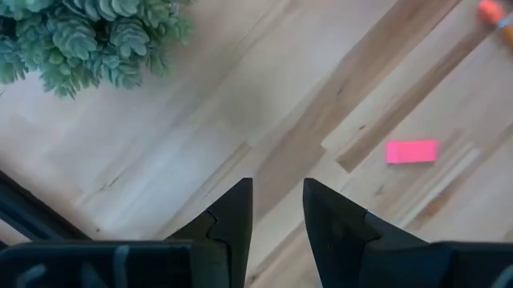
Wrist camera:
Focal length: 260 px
> How much left-right adjustment before the fingers are lined up with the red eraser? Tell me briefly.
Just about 5.5 in to the right.
> Distance from the jaw tips to the red eraser along the approach axis? Tell me briefly.
5.9 in in the pointing direction.
